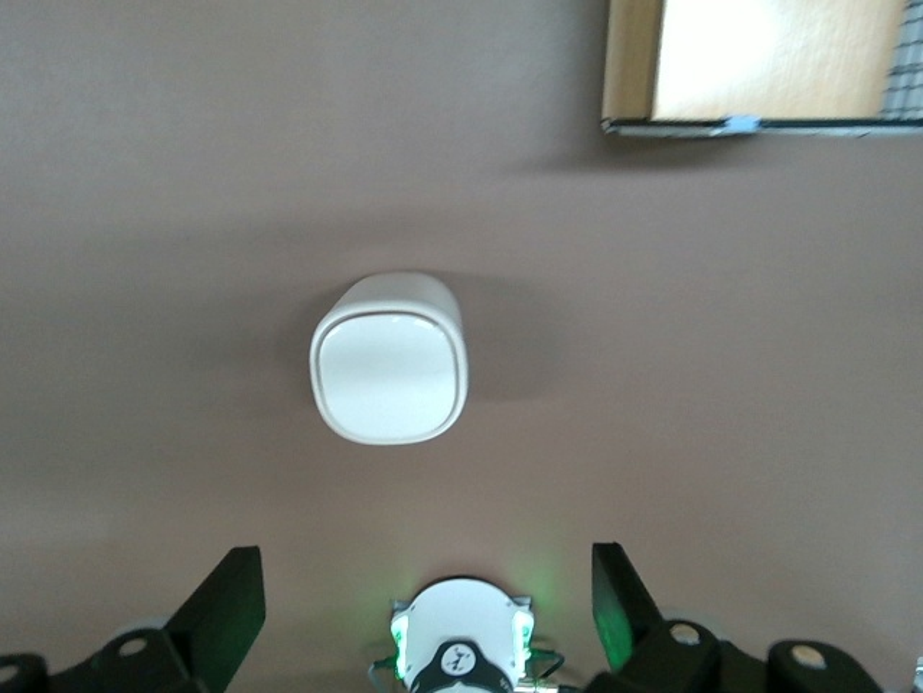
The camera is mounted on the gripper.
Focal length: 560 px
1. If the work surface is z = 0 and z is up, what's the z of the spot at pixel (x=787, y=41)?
Its height is 0.160 metres.
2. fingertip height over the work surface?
I'd estimate 0.446 metres.
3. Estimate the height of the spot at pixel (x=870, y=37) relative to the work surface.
It's 0.161 metres up.
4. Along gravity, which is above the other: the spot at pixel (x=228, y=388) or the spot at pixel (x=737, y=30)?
The spot at pixel (x=737, y=30) is higher.
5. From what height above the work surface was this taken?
It's 0.572 metres up.
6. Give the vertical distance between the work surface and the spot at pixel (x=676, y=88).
Its height is 0.159 metres.
